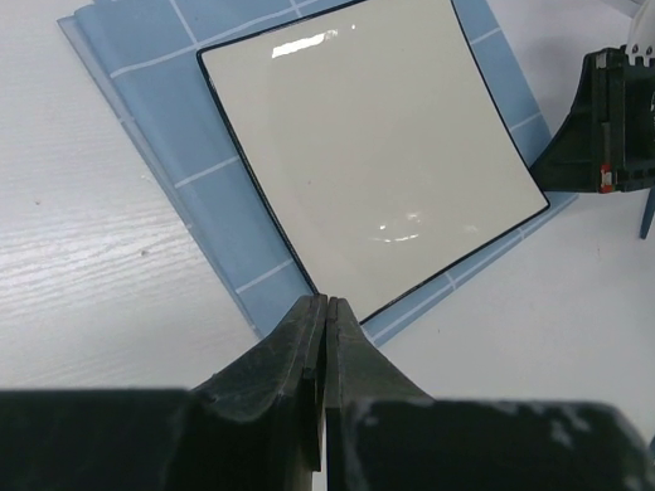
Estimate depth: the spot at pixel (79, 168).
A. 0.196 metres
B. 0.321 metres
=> B. 0.321 metres
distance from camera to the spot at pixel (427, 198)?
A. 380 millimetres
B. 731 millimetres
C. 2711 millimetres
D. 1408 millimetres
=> A. 380 millimetres
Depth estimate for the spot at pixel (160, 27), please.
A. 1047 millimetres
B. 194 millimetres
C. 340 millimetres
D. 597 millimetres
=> C. 340 millimetres
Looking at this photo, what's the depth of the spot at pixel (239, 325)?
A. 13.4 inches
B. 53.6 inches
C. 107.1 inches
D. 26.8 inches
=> A. 13.4 inches
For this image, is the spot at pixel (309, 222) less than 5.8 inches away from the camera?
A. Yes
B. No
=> B. No
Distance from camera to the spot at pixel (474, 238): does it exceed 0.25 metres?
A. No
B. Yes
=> B. Yes
